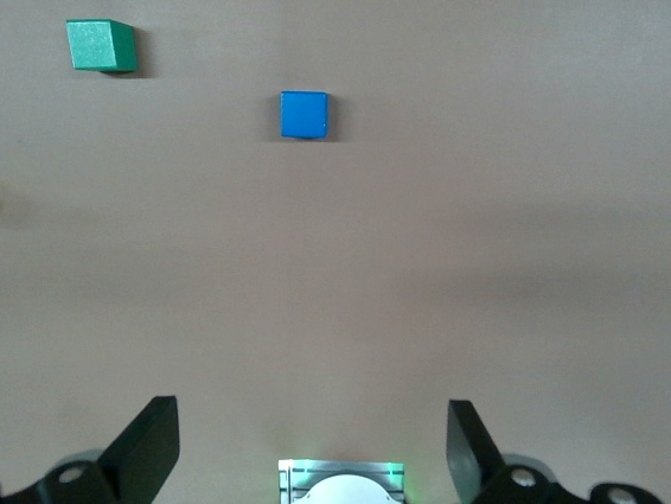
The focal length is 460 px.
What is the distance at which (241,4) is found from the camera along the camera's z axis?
1.698ft

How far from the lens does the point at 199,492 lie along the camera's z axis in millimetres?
752

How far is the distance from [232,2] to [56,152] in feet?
0.954

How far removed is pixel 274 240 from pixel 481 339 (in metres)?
0.320

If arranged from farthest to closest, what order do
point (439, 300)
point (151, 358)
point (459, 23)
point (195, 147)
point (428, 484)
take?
point (428, 484)
point (151, 358)
point (439, 300)
point (195, 147)
point (459, 23)

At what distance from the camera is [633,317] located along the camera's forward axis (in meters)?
0.621

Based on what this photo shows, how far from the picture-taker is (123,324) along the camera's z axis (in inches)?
25.88

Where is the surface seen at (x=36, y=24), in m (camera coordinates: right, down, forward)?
(-0.348, -0.265, 0.534)

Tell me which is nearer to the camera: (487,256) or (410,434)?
(487,256)

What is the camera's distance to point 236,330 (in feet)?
2.142

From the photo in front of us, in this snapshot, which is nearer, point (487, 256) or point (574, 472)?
point (487, 256)

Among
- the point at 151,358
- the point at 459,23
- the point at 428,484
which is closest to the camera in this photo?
the point at 459,23

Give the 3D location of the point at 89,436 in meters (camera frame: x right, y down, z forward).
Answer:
(-0.382, 0.288, 0.724)

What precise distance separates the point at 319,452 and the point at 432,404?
0.627ft

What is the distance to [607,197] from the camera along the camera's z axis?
57.0cm

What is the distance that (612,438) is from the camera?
2.250 feet

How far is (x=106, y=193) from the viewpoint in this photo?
597mm

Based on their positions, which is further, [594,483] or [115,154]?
[594,483]

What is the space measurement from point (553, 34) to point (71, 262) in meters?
0.675

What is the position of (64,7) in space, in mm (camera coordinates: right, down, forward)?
(-312, -281, 527)

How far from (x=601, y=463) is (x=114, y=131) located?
84.8cm

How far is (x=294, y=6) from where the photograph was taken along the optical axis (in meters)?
0.516

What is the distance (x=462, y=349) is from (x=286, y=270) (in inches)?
10.72
